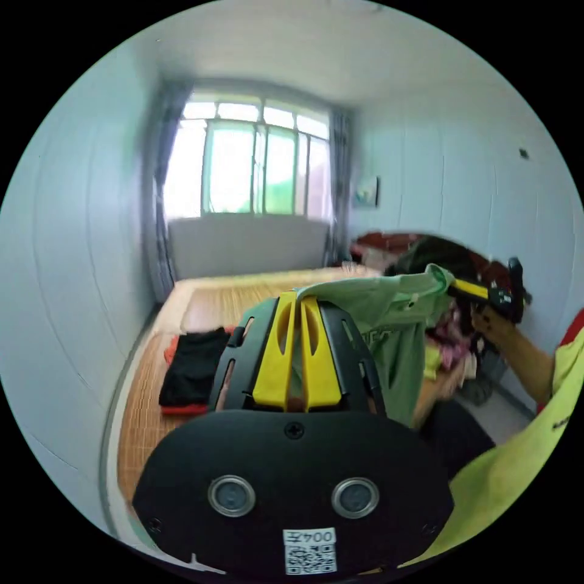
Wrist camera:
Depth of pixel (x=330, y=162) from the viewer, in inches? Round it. 90
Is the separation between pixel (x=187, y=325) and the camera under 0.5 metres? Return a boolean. False
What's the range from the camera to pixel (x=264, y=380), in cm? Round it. 7
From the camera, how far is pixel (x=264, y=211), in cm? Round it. 233
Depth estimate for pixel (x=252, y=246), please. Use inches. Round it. 95
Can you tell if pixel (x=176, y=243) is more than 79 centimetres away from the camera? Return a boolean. True
